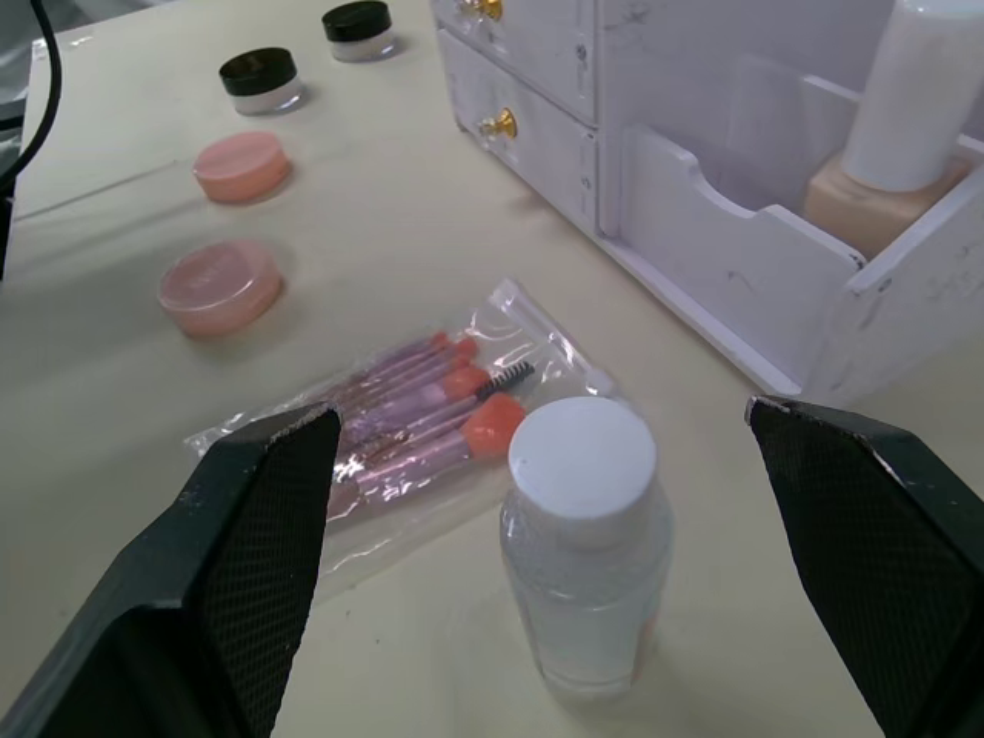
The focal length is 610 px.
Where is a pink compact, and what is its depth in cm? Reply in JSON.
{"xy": [223, 285], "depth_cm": 27.6}
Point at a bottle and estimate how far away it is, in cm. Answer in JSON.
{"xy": [586, 531], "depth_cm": 9.1}
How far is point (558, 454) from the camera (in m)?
0.096
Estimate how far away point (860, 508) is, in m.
0.072
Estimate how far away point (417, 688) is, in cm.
16.5
